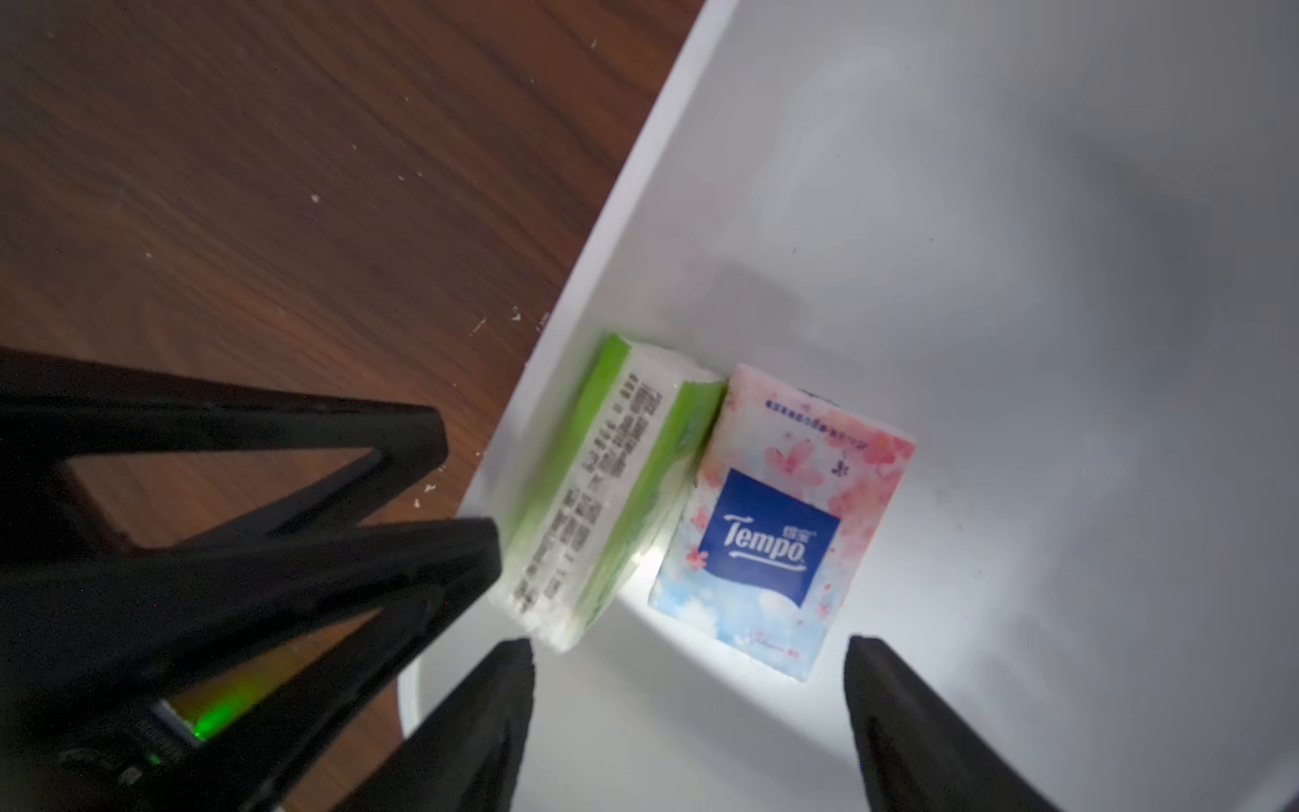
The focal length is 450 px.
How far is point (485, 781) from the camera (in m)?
0.080
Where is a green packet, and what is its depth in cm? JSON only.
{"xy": [620, 463], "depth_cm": 11.6}
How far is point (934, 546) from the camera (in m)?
0.151
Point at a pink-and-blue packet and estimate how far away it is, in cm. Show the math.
Pixel: (800, 469)
Edges: (716, 637), (829, 402)
Apparent span = sqrt((829 - 716)**2 + (637 - 402)**2) = 261 px
Actual span ~ 7.4 cm
Depth = focal length * actual span / apparent span = 450 * 7.4 / 261 = 12.8 cm
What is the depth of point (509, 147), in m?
0.162
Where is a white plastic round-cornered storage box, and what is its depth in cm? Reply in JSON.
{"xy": [963, 210], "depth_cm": 13.9}
